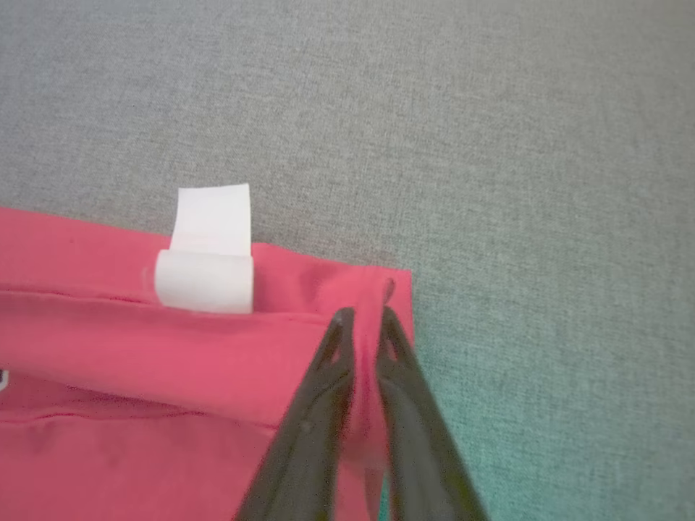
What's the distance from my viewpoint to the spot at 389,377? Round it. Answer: Roughly 7 centimeters from the viewpoint.
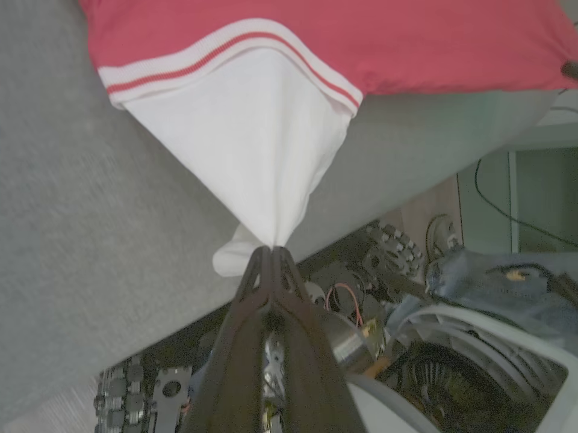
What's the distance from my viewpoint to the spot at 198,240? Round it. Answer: Roughly 19 centimeters from the viewpoint.
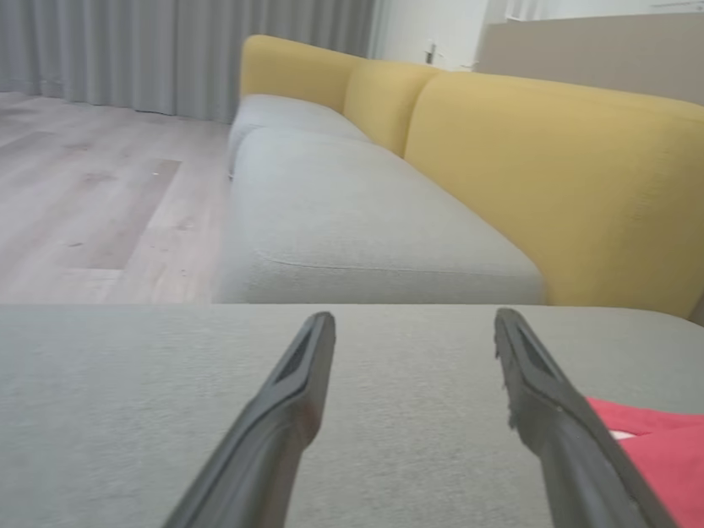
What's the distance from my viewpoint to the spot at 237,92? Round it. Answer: Roughly 358 centimeters from the viewpoint.
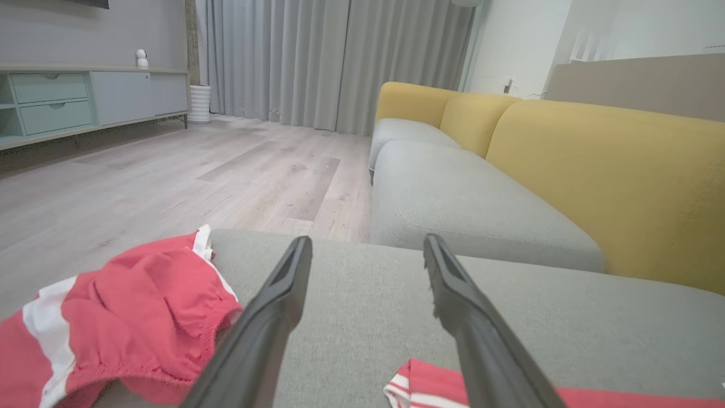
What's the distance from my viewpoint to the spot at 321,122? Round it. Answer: Roughly 386 centimeters from the viewpoint.
